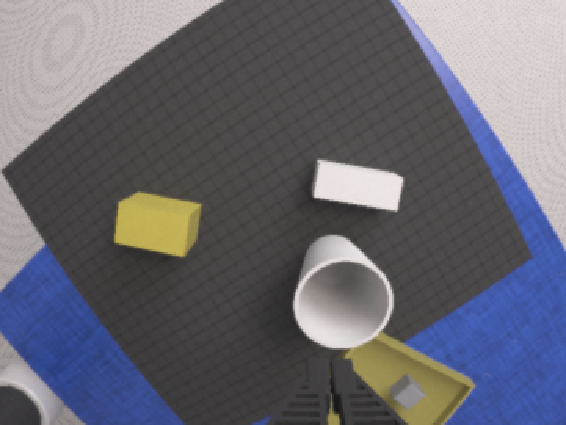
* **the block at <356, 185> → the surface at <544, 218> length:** 21.4 centimeters.
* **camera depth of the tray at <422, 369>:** 46.9 centimeters.
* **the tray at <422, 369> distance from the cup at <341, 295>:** 13.6 centimeters.
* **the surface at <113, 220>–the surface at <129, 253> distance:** 3.6 centimeters.
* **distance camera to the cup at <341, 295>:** 42.7 centimeters.
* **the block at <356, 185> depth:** 39.5 centimeters.
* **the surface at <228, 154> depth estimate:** 43.1 centimeters.
